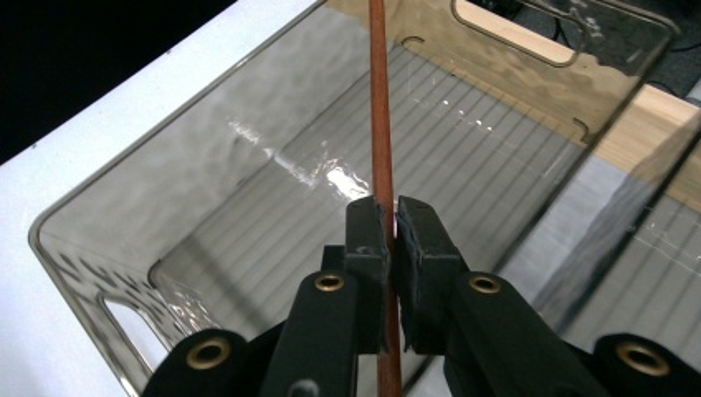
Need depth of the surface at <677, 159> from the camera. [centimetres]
approximately 13.4 centimetres
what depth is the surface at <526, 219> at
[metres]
approximately 0.204 metres
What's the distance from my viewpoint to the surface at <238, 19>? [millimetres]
approximately 313 millimetres
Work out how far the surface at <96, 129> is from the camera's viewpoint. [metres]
approximately 0.275 metres
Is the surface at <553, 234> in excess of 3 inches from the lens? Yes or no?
yes
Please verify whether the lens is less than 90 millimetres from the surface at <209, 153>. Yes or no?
no
